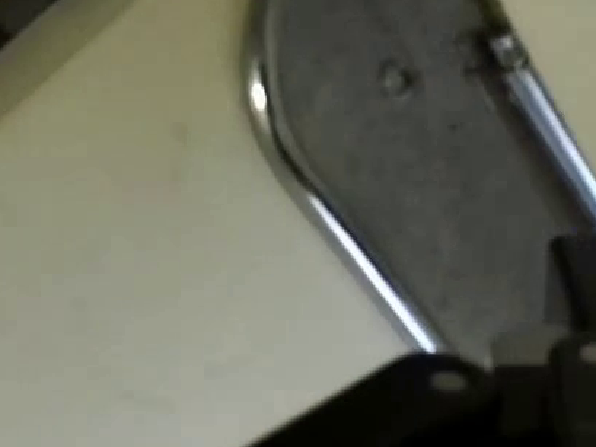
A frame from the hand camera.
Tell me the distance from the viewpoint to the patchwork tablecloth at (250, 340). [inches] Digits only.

No patchwork tablecloth visible

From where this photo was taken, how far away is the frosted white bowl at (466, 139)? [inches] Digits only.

Frosted white bowl not found

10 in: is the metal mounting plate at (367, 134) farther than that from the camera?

No

